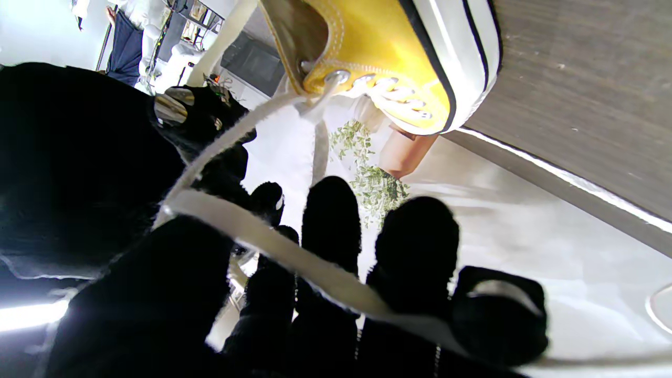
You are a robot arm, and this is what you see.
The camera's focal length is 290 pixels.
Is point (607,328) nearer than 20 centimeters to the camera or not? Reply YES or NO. NO.
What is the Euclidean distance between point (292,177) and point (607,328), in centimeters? 57.8 centimeters.
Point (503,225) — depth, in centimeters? 41.2 centimeters.
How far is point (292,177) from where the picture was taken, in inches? 26.7 inches.
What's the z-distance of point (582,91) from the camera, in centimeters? 13.7 centimeters.
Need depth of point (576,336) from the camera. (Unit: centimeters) 34.9 centimeters.
